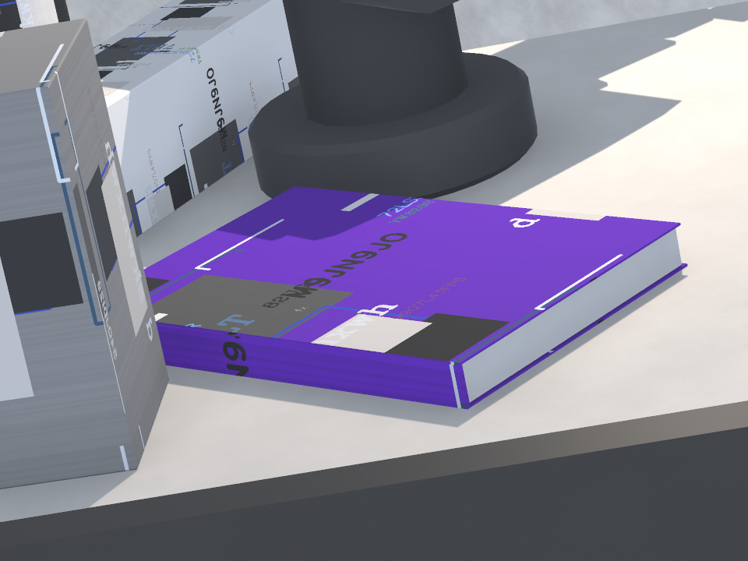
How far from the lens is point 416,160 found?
1.650 metres

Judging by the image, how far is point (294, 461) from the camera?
1.387m

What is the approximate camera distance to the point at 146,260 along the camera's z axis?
5.434 feet

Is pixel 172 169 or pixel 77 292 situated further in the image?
pixel 172 169

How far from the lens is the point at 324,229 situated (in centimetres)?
158.6

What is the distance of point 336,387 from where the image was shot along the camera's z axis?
145.0 cm

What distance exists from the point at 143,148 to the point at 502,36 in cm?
329.0

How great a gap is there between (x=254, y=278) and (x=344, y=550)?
498mm

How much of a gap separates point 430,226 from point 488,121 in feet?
0.385

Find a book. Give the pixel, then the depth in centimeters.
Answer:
[399,291], 148.9 centimeters

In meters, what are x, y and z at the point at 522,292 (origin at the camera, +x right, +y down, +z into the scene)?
(0.063, 0.005, 1.459)

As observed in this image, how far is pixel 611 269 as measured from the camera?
147.1cm

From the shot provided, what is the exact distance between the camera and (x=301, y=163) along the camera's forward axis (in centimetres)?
166.4

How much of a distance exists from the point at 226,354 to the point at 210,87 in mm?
286

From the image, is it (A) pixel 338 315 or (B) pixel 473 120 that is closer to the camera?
(A) pixel 338 315

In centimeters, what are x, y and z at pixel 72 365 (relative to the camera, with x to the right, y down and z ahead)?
(-12.3, 3.5, 139.5)

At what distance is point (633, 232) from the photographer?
4.929 ft

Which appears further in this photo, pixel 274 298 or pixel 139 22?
pixel 139 22
